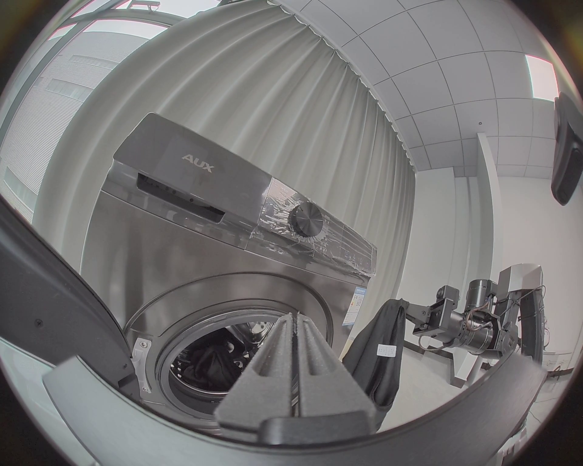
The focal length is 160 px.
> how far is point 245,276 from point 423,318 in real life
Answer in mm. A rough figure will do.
292
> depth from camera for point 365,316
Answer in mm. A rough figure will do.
1561
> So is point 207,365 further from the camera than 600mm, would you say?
No
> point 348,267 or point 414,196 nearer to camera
point 348,267
